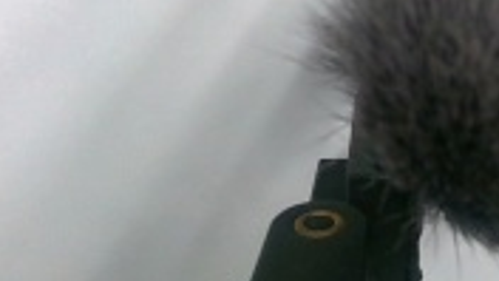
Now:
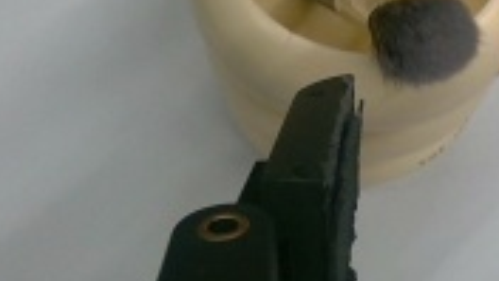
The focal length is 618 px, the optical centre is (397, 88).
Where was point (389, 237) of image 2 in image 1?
out of view
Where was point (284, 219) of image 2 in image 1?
on the gripper
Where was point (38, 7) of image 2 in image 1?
out of view
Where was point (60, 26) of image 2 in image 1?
out of view
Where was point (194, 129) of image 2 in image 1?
out of view
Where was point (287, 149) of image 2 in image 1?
on the gripper
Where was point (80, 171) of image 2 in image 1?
out of view
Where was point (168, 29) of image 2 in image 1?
out of view
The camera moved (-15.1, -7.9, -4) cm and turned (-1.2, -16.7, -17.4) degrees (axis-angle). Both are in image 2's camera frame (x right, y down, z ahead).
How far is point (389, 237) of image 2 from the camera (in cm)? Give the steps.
Same point in image 1: out of view, so can't triangulate
Depth by eye: about 23.7 cm
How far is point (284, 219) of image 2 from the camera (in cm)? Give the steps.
Same point in image 1: it moves with the camera, so can't triangulate
Depth by eye: about 7.7 cm
